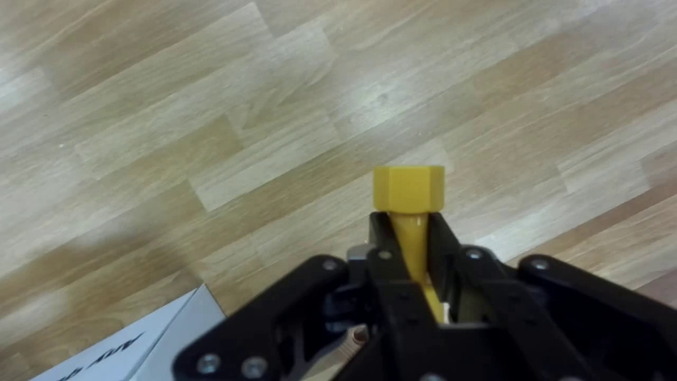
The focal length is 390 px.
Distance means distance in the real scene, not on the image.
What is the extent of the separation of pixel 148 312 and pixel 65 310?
5.8 cm

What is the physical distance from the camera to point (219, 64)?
25.8 centimetres

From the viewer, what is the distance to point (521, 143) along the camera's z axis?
0.279m

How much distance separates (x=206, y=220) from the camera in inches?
10.80

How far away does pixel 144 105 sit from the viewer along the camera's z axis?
0.852 ft

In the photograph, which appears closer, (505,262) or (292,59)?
(292,59)

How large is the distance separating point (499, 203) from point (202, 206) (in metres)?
0.214

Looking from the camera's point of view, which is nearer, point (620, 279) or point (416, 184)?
point (416, 184)

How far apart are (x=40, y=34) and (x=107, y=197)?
4.39 inches

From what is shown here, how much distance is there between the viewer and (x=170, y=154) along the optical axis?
266 mm

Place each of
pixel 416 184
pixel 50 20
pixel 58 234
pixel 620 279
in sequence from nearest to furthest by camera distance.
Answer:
1. pixel 416 184
2. pixel 50 20
3. pixel 58 234
4. pixel 620 279

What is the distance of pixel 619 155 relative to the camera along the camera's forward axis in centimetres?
28.5

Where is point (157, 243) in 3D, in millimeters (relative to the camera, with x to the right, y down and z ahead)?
(-128, 36, 275)

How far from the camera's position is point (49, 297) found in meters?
0.277

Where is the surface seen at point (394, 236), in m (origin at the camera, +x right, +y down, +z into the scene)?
(0.021, 0.017, 0.146)

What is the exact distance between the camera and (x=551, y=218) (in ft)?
0.951

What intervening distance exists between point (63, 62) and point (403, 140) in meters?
0.231

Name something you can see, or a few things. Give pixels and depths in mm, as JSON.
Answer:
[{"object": "table", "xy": [158, 116], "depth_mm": 261}]
